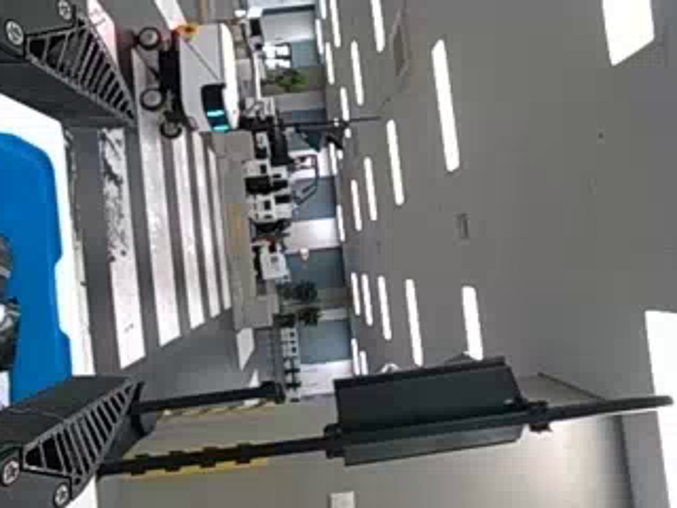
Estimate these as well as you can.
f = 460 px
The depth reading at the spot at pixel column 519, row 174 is 3.38 meters.
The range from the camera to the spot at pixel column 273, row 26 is 9.90 meters.
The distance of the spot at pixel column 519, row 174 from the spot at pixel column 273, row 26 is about 8.34 meters.
